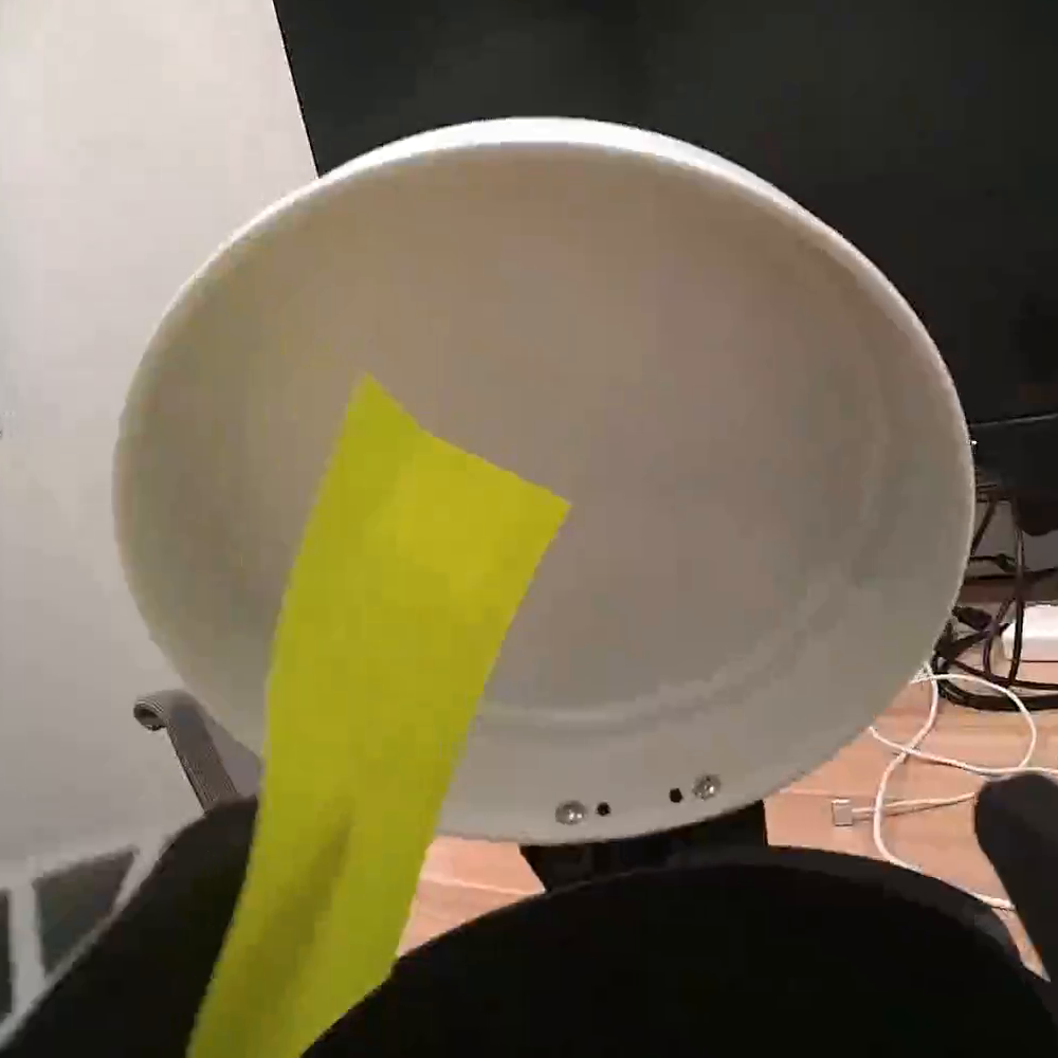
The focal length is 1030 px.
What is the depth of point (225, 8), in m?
1.526
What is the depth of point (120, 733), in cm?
242.0
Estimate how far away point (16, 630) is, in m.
2.287
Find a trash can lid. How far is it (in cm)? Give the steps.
Pixel: (618, 315)
Opposite edges: (168, 310), (928, 647)
Size in pixels = sqrt((928 - 168)^2 + (647 - 310)^2) = 831 px
True size ≈ 17.3 cm
Distance from the camera = focal length * true size / size in pixels = 1030 * 17.3 / 831 = 21.4 cm
